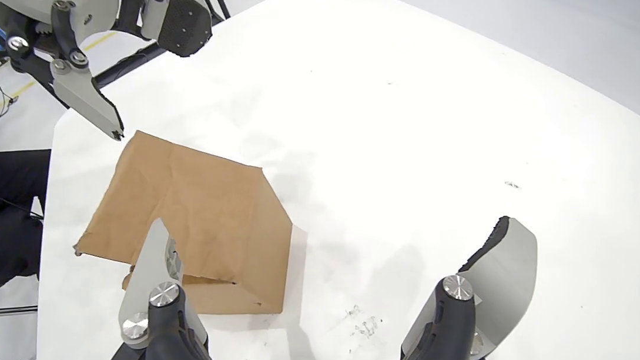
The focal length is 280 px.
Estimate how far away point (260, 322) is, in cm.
22.1
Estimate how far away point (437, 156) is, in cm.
25.9
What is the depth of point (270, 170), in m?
0.301
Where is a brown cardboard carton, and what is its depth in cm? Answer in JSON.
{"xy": [229, 225], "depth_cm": 16.8}
